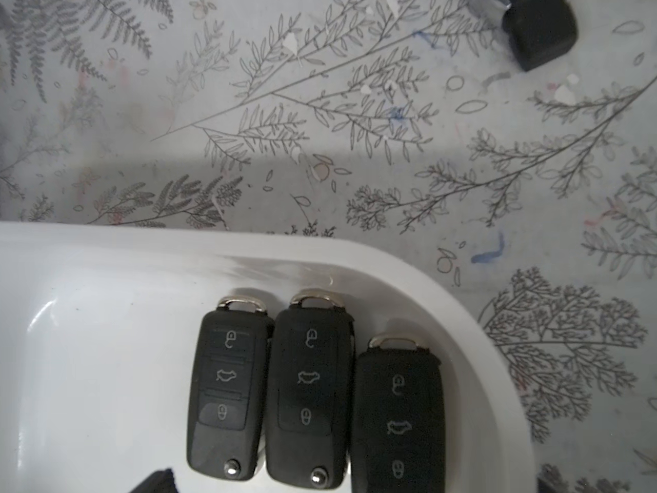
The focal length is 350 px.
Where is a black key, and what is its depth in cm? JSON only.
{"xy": [310, 378], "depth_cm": 12.6}
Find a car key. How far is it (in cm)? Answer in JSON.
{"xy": [235, 333], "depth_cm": 13.8}
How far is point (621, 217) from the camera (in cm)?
12.1
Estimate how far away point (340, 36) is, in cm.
14.9
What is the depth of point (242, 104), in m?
0.161
